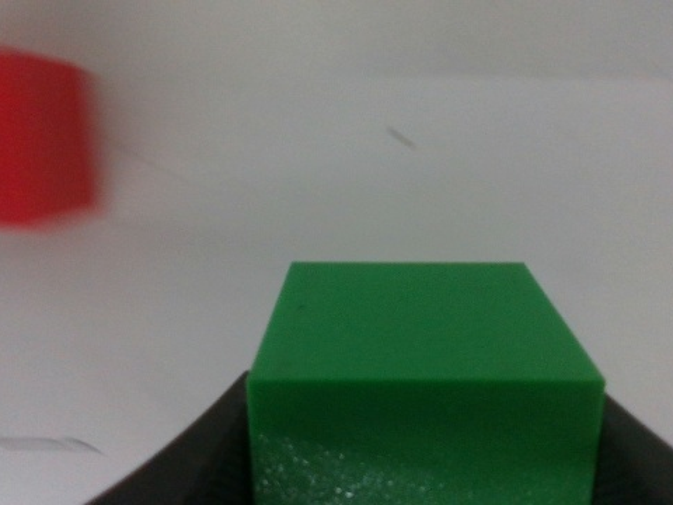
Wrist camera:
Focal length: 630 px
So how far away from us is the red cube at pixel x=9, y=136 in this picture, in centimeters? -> 17.4 centimeters.
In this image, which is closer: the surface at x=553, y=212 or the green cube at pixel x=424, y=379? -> The green cube at pixel x=424, y=379.
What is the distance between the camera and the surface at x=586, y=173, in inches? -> 9.3 inches.
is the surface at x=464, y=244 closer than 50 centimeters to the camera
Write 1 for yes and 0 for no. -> 1
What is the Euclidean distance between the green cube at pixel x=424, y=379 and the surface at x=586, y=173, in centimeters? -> 16.7 centimeters.
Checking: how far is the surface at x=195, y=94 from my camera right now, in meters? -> 0.237 meters.
